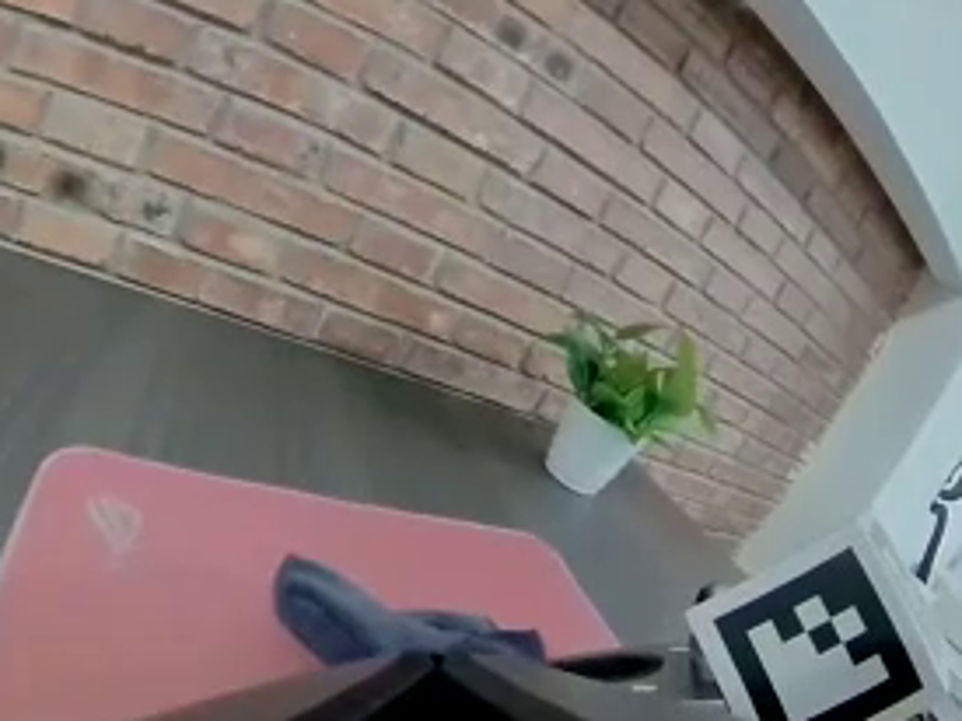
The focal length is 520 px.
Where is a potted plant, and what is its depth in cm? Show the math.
Location: (638, 393)
Edge pixels: (577, 402), (706, 406)
Size in the image = sqrt((706 - 577)^2 + (406 - 402)^2) = 129 px
Real size ≈ 15.2 cm
Distance from the camera = focal length * real size / size in the image = 520 * 15.2 / 129 = 61.3 cm
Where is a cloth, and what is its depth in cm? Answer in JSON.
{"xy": [334, 617], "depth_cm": 24.5}
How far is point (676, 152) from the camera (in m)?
0.669
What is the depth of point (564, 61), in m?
0.570
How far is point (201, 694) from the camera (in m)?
0.206
